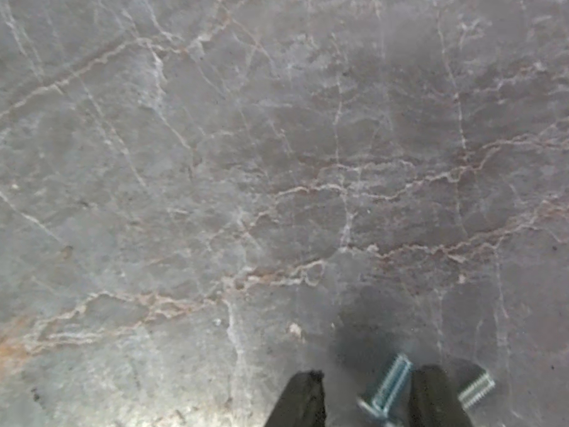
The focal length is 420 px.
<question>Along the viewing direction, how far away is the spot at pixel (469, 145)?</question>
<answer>0.102m</answer>
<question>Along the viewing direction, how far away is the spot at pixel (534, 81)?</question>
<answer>0.096m</answer>
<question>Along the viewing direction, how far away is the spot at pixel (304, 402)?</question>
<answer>0.095m</answer>
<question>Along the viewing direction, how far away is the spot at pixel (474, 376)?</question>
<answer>0.108m</answer>
